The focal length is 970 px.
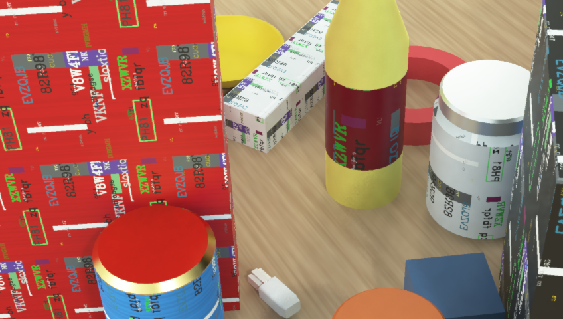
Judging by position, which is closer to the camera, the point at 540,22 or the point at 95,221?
the point at 540,22

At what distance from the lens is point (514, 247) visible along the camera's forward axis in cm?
59.9

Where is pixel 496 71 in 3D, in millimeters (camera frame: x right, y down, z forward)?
(153, -63, 690)

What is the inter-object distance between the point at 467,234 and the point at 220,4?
0.405 m

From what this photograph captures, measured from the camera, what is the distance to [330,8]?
2.975 ft

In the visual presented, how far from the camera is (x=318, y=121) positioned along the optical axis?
83.8 cm

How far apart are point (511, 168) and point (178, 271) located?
0.253 metres

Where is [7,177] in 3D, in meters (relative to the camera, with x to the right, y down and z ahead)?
(-0.166, 0.011, 0.586)

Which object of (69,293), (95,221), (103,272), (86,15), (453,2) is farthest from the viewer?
(453,2)

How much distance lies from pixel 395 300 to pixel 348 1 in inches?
8.68

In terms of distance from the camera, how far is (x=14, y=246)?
2.048 ft

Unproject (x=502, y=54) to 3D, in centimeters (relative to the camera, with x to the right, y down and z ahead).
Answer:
(20.7, -9.9, 90.6)

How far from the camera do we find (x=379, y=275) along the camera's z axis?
69.9 centimetres

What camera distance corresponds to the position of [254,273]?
689 millimetres

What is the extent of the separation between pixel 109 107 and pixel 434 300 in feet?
0.771

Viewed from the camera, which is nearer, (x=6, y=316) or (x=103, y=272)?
(x=103, y=272)

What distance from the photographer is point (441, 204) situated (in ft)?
2.341

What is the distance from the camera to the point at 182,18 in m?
0.522

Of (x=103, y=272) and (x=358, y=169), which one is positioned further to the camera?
(x=358, y=169)

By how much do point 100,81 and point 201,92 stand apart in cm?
5.7

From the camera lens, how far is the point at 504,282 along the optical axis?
648 mm

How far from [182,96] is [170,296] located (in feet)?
0.376

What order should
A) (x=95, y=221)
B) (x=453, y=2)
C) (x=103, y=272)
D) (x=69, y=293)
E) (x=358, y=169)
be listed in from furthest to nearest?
(x=453, y=2) → (x=358, y=169) → (x=69, y=293) → (x=95, y=221) → (x=103, y=272)
